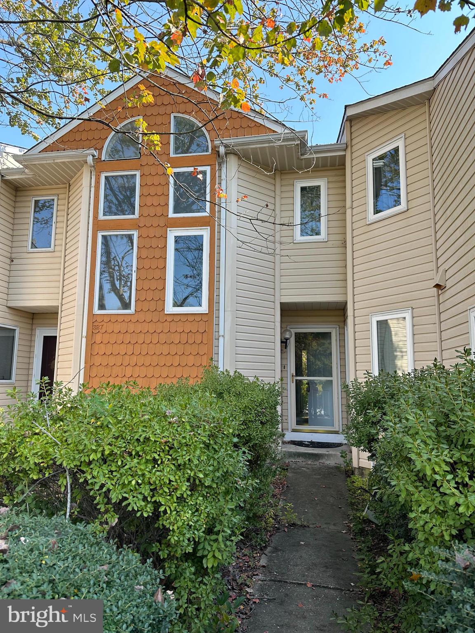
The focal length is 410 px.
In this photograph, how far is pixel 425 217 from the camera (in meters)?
6.26

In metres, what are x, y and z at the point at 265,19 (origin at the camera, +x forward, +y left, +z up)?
(3.74, -0.26, 2.74)

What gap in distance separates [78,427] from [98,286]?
5.83 metres

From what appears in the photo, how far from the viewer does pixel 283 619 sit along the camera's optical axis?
2.90 meters

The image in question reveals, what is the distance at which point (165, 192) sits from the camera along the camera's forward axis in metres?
7.74

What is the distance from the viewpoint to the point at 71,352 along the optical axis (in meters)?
7.98

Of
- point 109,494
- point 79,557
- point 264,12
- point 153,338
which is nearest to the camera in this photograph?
point 79,557

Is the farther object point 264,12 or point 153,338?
point 153,338

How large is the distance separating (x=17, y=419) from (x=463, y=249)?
4847 millimetres

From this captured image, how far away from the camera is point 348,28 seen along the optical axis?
5.55m

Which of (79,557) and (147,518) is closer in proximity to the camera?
(79,557)

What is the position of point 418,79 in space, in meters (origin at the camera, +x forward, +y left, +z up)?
(6.29, -2.81, 3.68)

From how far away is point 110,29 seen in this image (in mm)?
3600

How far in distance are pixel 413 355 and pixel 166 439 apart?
4.93 meters

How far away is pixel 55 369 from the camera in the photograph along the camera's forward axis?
8.59 meters

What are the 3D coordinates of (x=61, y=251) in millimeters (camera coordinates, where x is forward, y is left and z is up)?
(9000, 3902, 1441)

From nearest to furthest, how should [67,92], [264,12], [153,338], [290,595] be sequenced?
[290,595], [264,12], [67,92], [153,338]

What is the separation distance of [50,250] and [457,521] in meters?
9.26

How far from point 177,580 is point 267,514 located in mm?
2558

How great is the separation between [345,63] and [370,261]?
10.0ft

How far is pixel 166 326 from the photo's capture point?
739cm

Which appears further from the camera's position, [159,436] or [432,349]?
[432,349]

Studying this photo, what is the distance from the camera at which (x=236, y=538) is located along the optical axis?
8.17 ft
